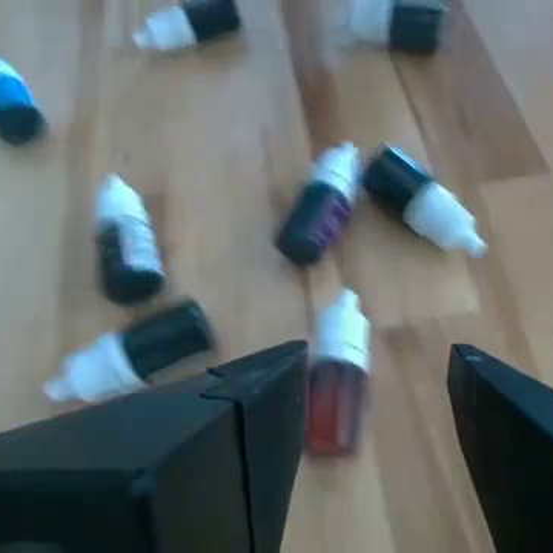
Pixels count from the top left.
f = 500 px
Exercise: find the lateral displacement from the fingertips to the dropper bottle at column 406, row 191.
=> 1.2 cm right to line up with the dropper bottle at column 406, row 191.
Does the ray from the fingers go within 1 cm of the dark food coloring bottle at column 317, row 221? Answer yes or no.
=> no
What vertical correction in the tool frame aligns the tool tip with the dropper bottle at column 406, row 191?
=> I'd say 2.5 cm up.
